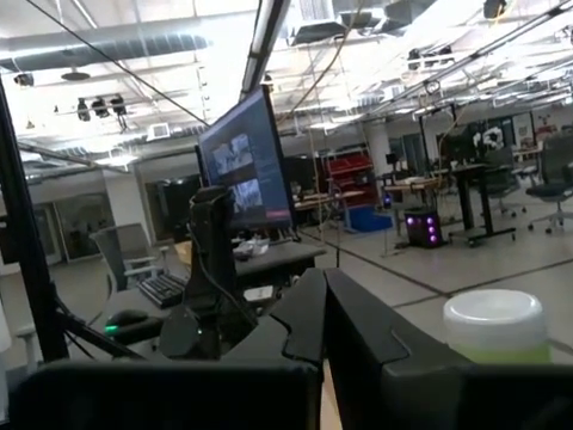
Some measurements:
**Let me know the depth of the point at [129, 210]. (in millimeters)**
5127

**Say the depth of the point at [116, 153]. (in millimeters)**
5067

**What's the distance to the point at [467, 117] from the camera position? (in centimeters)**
557.0

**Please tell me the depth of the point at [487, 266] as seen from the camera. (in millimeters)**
3920

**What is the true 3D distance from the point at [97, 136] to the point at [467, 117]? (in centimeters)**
510.8

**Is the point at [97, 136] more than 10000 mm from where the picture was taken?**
no

